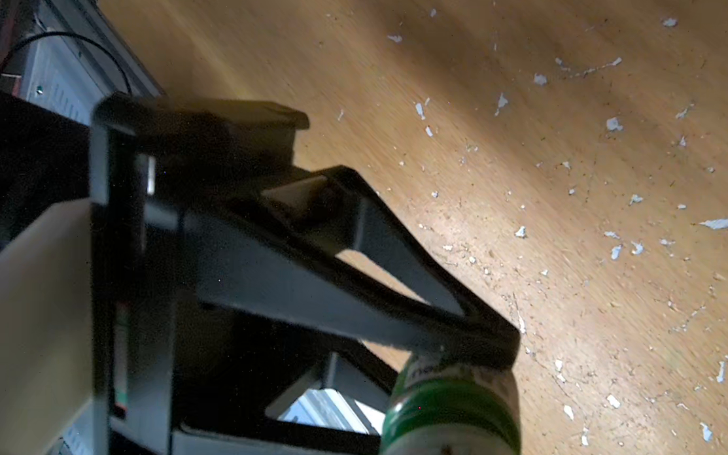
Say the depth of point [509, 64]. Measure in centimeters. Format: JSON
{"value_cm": 26.0}

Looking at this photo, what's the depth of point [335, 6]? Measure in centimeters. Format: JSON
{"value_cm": 33.2}

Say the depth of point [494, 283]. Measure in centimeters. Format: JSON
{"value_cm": 28.1}

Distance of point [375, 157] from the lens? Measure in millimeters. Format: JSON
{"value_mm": 326}

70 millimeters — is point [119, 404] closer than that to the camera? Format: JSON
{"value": false}

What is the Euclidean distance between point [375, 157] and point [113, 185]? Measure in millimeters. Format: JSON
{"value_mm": 226}

